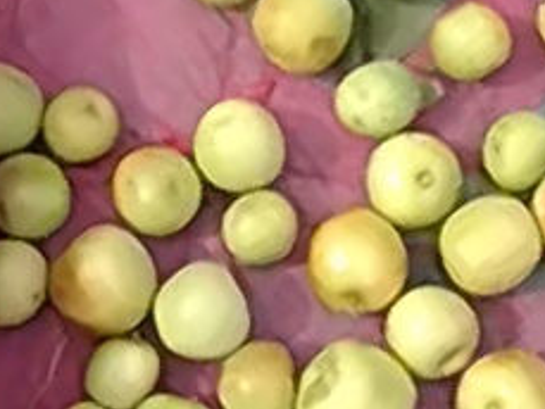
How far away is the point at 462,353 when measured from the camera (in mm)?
492

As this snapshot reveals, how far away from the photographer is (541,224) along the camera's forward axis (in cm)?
49.6

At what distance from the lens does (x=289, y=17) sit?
51.2cm

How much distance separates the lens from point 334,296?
494mm

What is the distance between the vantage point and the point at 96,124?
0.514m

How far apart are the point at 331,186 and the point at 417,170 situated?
39mm

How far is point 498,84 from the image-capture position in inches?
21.05

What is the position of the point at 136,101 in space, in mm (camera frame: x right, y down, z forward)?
(-52, -40, 538)

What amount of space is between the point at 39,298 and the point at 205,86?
10.5 cm

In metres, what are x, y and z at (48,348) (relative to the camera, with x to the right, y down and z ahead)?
(-0.080, 0.051, 0.508)

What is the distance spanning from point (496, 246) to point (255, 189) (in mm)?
88

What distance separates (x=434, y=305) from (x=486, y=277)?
0.021 metres

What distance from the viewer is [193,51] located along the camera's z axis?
541 millimetres

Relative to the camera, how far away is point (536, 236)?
493mm

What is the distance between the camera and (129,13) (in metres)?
0.540

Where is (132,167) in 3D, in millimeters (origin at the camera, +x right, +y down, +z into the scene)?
(-50, -13, 504)

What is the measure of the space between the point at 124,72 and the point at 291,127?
2.72 inches

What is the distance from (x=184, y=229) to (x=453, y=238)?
3.85 inches
